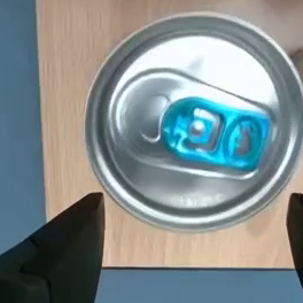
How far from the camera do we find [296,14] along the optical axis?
0.661 feet

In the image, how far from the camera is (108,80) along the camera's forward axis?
0.297 feet

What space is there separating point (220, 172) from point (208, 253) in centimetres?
16.4

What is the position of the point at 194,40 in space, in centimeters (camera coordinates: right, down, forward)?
(1.0, -2.7, 8.9)

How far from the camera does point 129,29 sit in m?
0.203

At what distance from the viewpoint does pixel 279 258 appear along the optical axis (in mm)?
243

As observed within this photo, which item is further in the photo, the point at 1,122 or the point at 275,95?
the point at 1,122

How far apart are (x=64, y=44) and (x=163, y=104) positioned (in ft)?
0.441

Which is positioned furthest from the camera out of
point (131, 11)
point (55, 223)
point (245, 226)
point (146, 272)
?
point (146, 272)

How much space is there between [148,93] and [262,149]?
0.102ft

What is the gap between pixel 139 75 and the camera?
9.0 centimetres

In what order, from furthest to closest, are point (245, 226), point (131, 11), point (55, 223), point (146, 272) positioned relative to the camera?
1. point (146, 272)
2. point (245, 226)
3. point (131, 11)
4. point (55, 223)

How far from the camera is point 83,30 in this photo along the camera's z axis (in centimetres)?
20.3

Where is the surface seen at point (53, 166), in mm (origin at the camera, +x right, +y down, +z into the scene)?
(-59, 9, 226)

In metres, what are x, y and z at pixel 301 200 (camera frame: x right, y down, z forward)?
(0.040, 0.013, 0.098)

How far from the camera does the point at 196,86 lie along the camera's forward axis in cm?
9.0

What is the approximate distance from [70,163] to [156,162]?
0.467 ft

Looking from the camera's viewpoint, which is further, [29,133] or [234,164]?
[29,133]

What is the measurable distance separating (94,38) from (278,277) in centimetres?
23.5

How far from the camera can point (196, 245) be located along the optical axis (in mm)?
241

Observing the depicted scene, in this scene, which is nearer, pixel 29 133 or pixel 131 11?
pixel 131 11

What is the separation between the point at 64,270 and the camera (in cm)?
7.1
